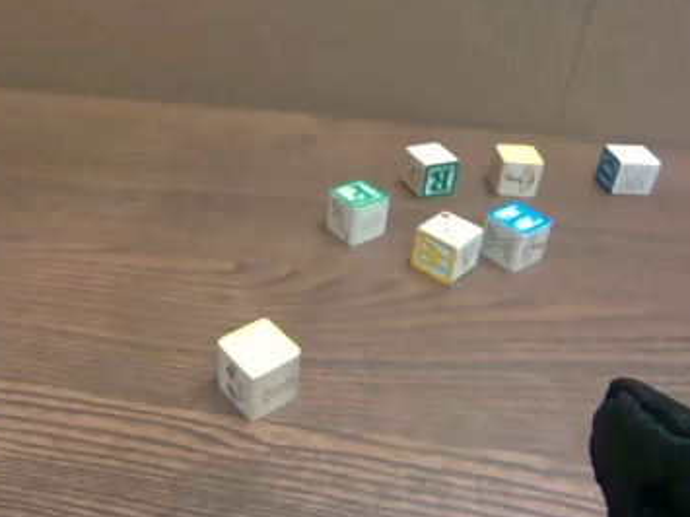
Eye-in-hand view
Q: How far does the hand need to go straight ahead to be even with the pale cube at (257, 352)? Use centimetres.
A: Roughly 16.3 centimetres.
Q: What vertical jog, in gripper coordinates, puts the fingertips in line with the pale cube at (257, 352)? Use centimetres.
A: 12.7 centimetres down.
